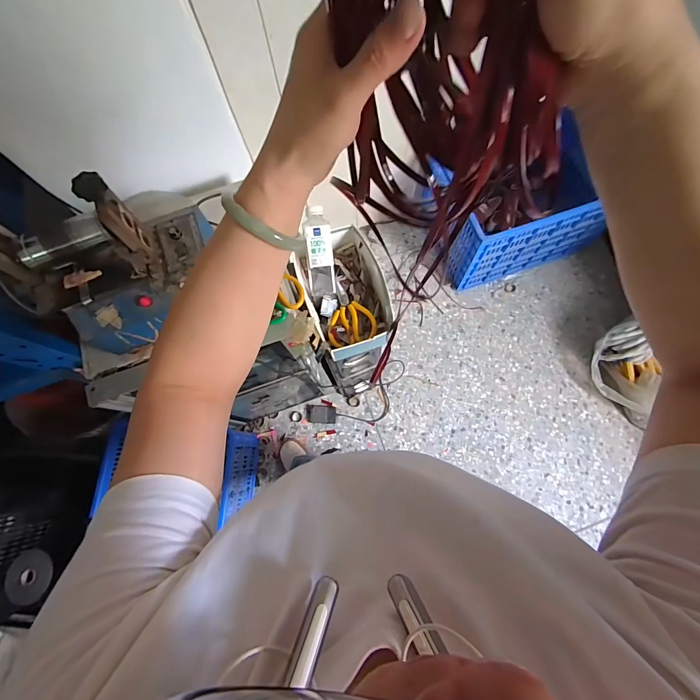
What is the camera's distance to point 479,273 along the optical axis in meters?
1.489

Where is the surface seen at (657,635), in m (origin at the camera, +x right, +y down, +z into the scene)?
(0.145, 0.135, 0.163)

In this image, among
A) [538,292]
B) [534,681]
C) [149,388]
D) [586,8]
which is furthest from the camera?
[538,292]

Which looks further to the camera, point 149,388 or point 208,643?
point 149,388

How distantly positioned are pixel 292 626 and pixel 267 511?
7.6 cm

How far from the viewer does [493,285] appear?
1.600 meters

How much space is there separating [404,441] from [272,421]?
0.551 meters

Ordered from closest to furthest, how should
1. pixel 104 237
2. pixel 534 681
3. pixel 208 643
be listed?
pixel 534 681
pixel 208 643
pixel 104 237

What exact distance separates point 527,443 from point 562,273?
2.447 feet

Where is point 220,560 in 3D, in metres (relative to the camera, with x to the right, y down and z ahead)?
(-0.080, 0.132, 0.225)

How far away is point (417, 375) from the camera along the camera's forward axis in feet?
4.961

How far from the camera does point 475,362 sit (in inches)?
59.51

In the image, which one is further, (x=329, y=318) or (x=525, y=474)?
(x=525, y=474)

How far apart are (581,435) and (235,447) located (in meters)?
1.343

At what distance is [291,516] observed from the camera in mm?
263

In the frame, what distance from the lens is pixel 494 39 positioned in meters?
0.182

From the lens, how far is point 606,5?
15.2 cm

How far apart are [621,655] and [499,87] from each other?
0.940 ft

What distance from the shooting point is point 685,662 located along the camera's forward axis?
0.152 meters

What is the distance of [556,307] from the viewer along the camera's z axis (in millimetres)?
1556

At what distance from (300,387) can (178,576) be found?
1.272 metres

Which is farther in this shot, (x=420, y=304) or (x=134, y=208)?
(x=420, y=304)

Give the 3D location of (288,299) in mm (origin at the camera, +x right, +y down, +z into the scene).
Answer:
(-120, -99, 721)
